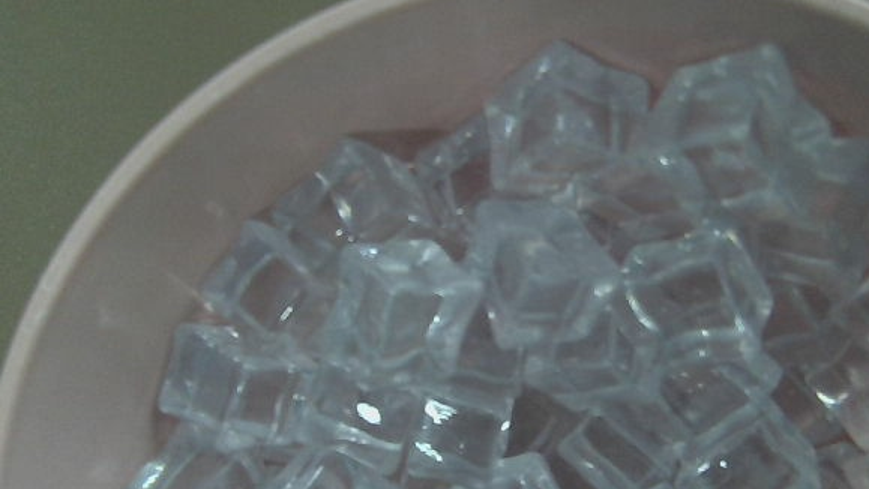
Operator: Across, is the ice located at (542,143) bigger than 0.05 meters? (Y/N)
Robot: N.
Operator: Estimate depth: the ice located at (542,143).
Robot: 15.0 centimeters.
